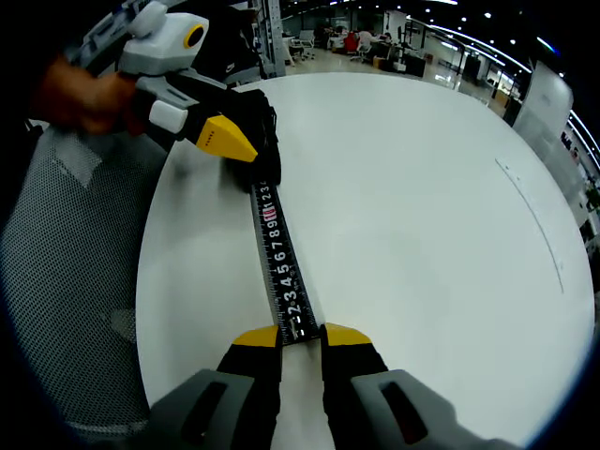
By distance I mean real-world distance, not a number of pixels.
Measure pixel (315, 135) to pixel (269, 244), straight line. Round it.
Around 0.17 meters, point to point.
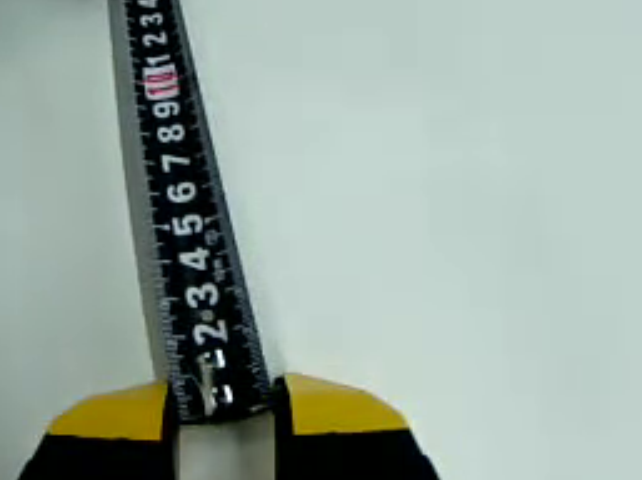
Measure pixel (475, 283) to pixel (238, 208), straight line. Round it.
Around 0.07 meters, point to point.
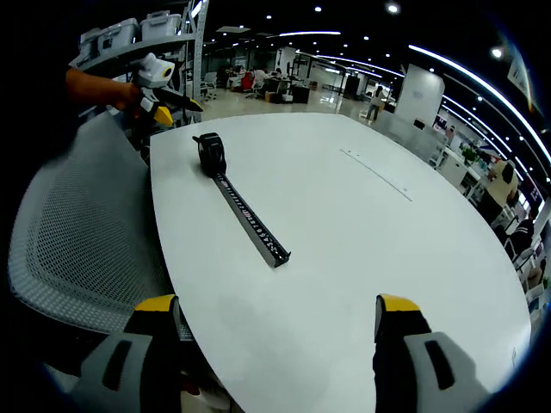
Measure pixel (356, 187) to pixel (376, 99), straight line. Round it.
Around 5.76 meters, point to point.
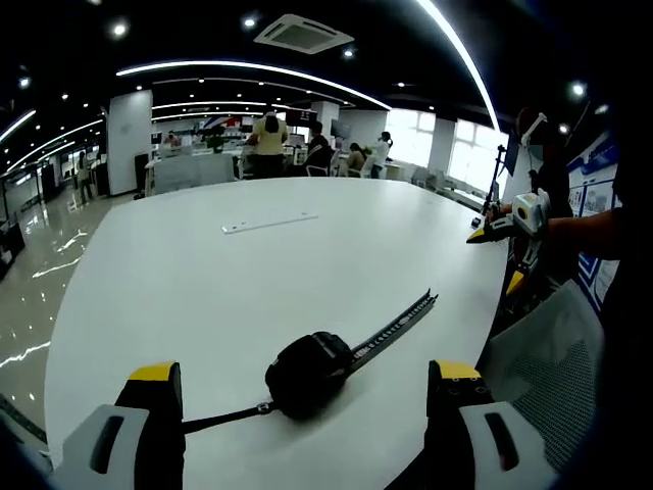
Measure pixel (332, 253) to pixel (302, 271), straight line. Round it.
Around 0.10 meters, point to point.
